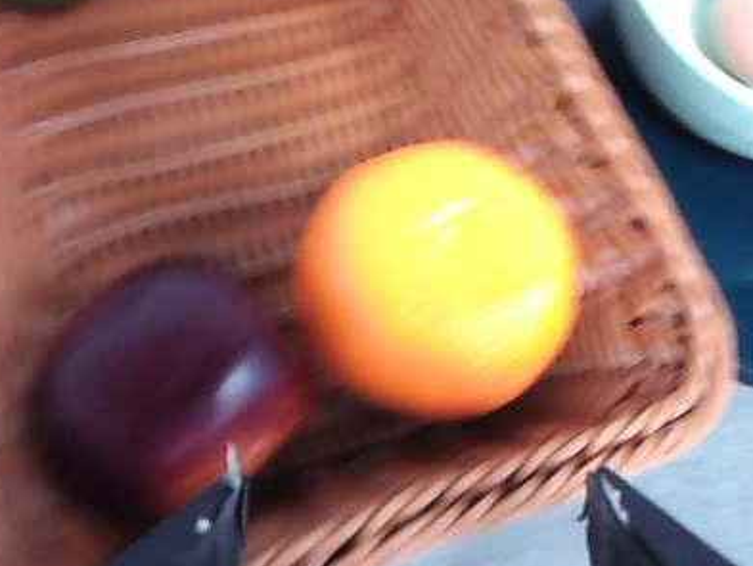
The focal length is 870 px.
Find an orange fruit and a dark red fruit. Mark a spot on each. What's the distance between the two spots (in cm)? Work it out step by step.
Orange fruit: pixel (435, 271), depth ~ 21.7 cm
Dark red fruit: pixel (167, 371), depth ~ 19.9 cm
Gap across the image ~ 6.6 cm
Depth gap = 21.7 - 19.9 = 1.8 cm
Distance = sqrt(gap across the image**2 + depth gap**2) = sqrt(6.6**2 + 1.8**2) = 6.8 cm
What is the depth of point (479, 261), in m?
0.22
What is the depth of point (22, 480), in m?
0.21
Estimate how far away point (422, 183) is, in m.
0.23
